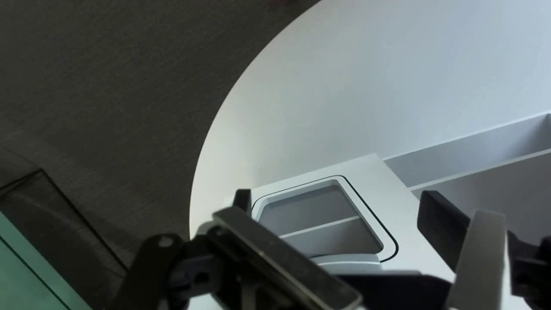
Which is the far one, the point at <75, 282> or the oven door seen at <409, 232>?
[a] the oven door seen at <409, 232>
[b] the point at <75, 282>
Answer: [b] the point at <75, 282>
Compare the depth of the point at <344, 146> and the point at <319, 192>; which is closer to the camera?
[a] the point at <344, 146>
[b] the point at <319, 192>
Answer: [b] the point at <319, 192>
Depth reading at the point at <4, 210>?
[a] 0.92 m
[b] 0.59 m
[c] 2.19 m
[d] 1.42 m
Answer: [d] 1.42 m
Range to the point at <36, 183>?
[a] 1.37 m
[b] 0.70 m
Answer: [a] 1.37 m
Find the distance between the point at <195, 60> and the camera.
[a] 0.80 m
[b] 1.18 m
Answer: [b] 1.18 m
Need depth of the point at <36, 83> from the camera.
[a] 1.23 m
[b] 0.62 m
[c] 0.31 m
[d] 0.16 m
Answer: [a] 1.23 m
